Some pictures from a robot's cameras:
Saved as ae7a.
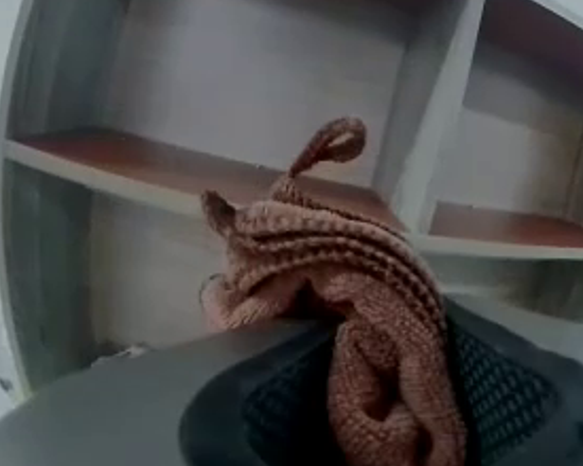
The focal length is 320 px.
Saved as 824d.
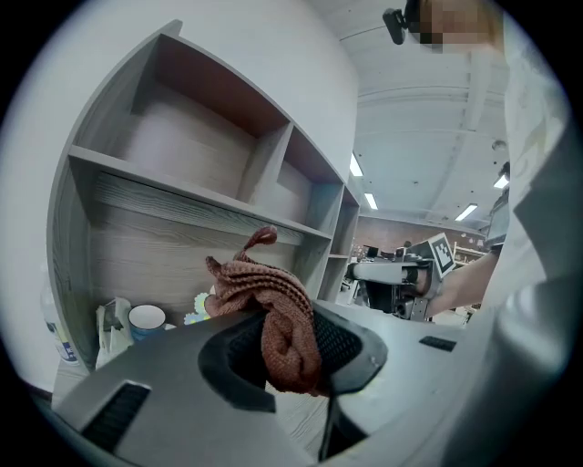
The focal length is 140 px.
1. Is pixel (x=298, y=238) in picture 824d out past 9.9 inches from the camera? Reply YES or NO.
YES.
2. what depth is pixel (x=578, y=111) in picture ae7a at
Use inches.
12.1 inches.
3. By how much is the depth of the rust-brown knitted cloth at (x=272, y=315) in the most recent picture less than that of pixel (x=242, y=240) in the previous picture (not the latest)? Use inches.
1.4 inches.
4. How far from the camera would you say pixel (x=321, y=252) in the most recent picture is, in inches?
19.6 inches.
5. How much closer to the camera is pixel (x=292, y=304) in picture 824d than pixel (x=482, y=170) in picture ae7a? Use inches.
10.2 inches.
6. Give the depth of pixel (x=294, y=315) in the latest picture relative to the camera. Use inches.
3.0 inches.
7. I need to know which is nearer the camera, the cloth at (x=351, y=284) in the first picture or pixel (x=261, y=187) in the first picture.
The cloth at (x=351, y=284) in the first picture.
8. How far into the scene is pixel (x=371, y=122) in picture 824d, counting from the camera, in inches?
61.3 inches.
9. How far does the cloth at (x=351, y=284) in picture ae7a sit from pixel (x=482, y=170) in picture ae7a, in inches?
12.9 inches.
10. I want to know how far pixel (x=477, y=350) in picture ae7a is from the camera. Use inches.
3.4 inches.
